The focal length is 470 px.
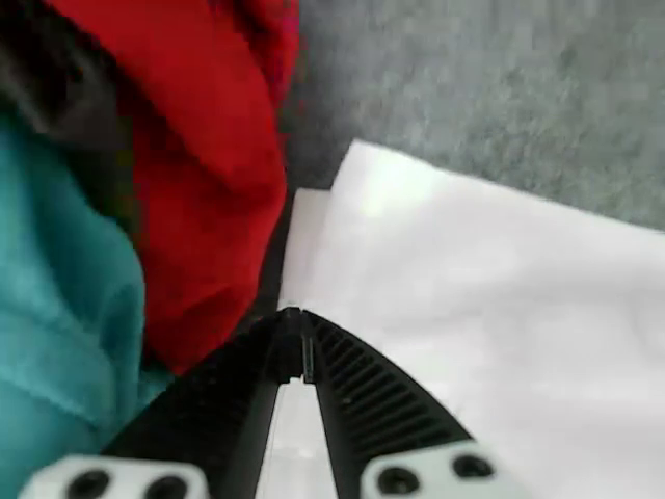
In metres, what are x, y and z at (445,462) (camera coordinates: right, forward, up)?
(0.018, 0.076, -0.034)

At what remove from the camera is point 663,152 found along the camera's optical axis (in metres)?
0.149

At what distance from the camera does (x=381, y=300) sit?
0.154m

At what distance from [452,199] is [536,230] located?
30mm

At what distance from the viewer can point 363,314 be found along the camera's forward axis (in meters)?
0.153

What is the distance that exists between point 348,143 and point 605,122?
81 millimetres

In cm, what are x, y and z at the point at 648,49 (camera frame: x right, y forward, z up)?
(9.8, 14.4, 6.3)

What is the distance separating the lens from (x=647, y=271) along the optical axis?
15.7 centimetres

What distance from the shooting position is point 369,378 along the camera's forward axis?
103mm

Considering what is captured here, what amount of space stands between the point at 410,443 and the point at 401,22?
0.121 meters

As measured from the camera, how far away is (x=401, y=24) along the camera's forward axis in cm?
14.5

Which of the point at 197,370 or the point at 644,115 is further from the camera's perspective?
the point at 644,115

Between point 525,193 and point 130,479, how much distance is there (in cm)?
13.7

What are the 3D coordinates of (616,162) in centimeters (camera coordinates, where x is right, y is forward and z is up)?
(9.1, 15.0, 2.9)

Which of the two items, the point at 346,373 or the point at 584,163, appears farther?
the point at 584,163

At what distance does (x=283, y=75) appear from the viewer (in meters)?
0.144

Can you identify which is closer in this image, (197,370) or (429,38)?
(197,370)

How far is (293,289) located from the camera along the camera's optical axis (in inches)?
6.23

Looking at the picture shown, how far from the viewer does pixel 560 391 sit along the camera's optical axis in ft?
0.527

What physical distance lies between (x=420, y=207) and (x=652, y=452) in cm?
11.5

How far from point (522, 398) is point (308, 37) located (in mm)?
138
